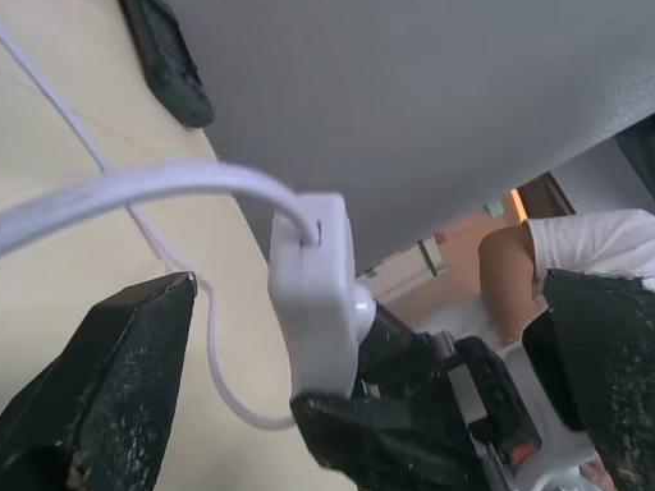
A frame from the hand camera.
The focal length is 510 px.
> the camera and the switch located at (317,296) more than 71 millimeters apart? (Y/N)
Y
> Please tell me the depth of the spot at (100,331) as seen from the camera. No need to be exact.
70 millimeters
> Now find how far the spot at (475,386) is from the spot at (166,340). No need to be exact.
118 millimeters
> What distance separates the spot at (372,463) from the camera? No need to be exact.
129 millimeters
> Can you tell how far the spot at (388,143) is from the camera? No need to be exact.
820 millimeters
